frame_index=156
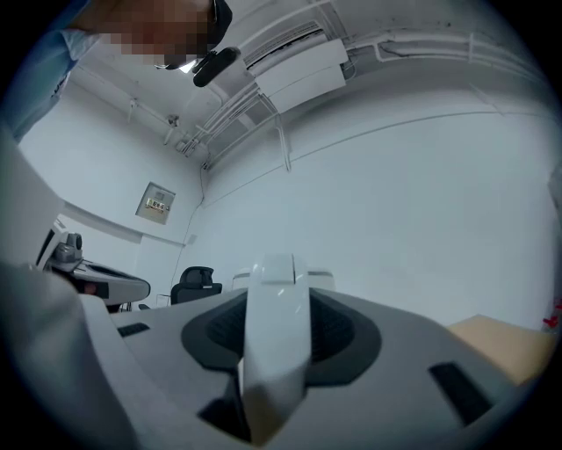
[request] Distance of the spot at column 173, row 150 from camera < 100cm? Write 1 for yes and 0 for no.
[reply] 0
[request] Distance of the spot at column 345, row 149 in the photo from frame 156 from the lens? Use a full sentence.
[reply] The range from the camera to the spot at column 345, row 149 in the photo from frame 156 is 86.4cm.
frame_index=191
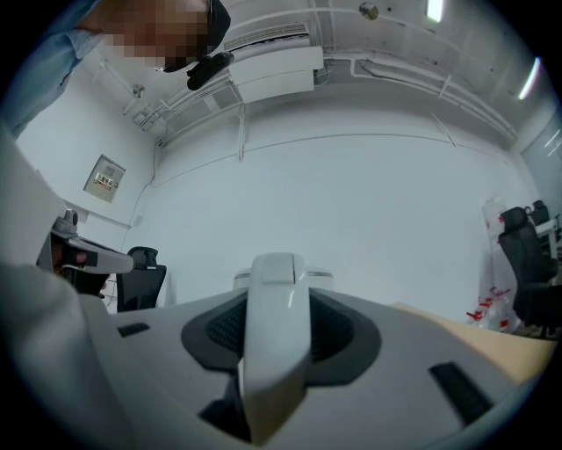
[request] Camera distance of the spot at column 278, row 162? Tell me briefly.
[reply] The spot at column 278, row 162 sits 100.2cm from the camera.
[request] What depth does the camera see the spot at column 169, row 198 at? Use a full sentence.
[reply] The spot at column 169, row 198 lies at roughly 121.3cm from the camera.
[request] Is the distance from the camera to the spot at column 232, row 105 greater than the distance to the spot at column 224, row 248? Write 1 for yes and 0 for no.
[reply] 1
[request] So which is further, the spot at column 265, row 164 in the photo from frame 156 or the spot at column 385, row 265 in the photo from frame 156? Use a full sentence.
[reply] Comparing the spot at column 265, row 164 in the photo from frame 156 with the spot at column 385, row 265 in the photo from frame 156, the object at greater depth is the spot at column 265, row 164 in the photo from frame 156.
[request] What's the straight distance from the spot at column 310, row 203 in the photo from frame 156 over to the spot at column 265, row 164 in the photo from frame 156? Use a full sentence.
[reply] Going straight from the spot at column 310, row 203 in the photo from frame 156 to the spot at column 265, row 164 in the photo from frame 156 covers 74.2cm.
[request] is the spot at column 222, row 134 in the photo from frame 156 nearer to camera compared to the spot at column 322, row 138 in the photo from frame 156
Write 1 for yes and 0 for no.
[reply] 0
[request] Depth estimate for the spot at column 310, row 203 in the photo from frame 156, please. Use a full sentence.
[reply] Relative to the camera, the spot at column 310, row 203 in the photo from frame 156 sits at a depth of 89.4cm.
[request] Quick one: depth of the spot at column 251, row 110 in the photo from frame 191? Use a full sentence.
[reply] Measured from the camera, the spot at column 251, row 110 in the photo from frame 191 is 137.0cm away.
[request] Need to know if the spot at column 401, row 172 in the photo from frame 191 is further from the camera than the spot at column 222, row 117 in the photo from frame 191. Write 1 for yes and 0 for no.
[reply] 0
